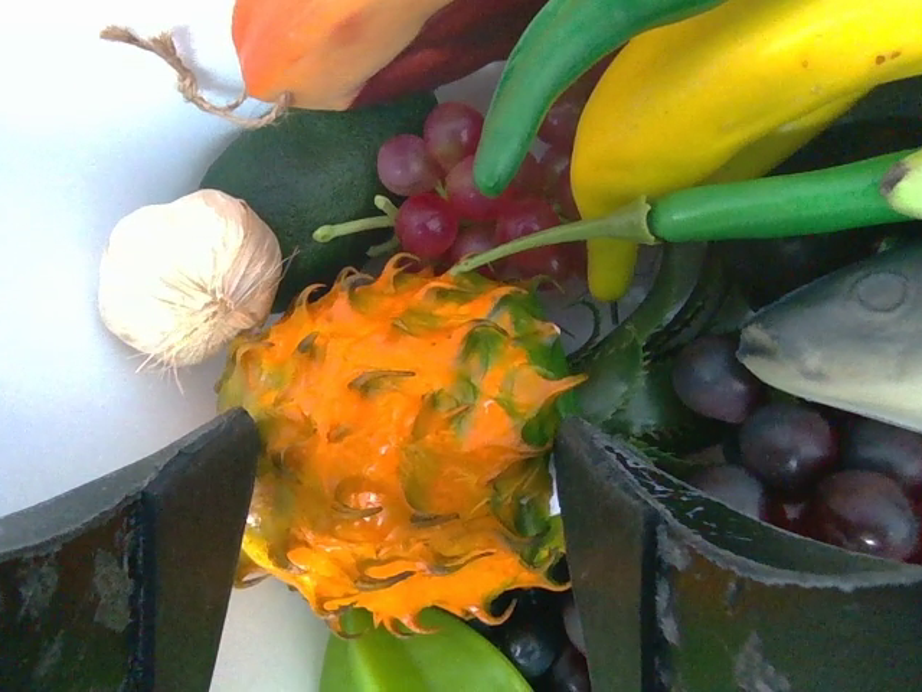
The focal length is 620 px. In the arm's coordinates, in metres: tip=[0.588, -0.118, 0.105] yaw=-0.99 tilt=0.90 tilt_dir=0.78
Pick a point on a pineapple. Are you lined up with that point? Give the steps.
Pineapple: pixel (401, 382)
Where the gripper would land if it went straight down: (406, 422)
Error right in the picture ≈ 0.005 m
Error up in the picture ≈ 0.011 m
Picture right, in the arm's axes = (cos(yaw), sin(yaw)) = (cos(-0.99), sin(-0.99)) = (0.549, -0.836)
Picture up, in the arm's axes = (-sin(yaw), cos(yaw)) = (0.836, 0.549)
Move = error right × picture right + error up × picture up = 0.005 × (0.549, -0.836) + 0.011 × (0.836, 0.549) = (0.012, 0.002) m
Target = tip + move = (0.588, -0.118) + (0.012, 0.002) = (0.600, -0.116) m
Distance to move = √(0.012² + 0.002²) = 0.012 m
Lined up (within 0.02 m)? 0.012 < 0.02, so yes
